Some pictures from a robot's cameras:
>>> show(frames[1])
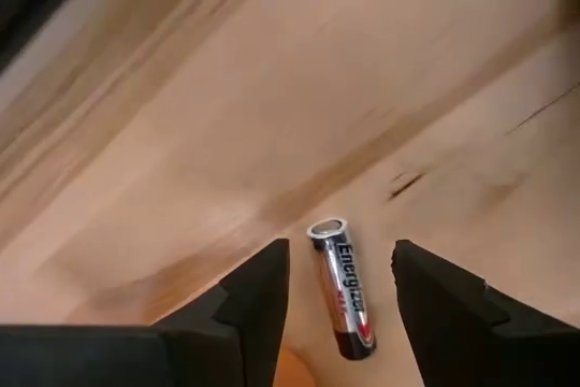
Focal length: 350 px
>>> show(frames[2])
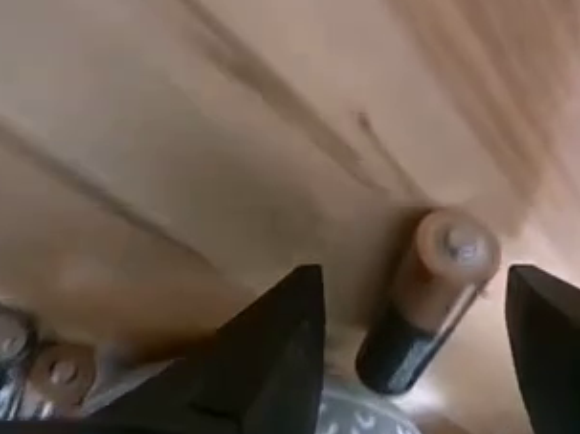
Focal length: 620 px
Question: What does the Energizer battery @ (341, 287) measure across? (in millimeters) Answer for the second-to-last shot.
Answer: 13 mm

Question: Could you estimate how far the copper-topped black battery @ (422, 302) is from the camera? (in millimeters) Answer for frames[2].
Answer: 106 mm

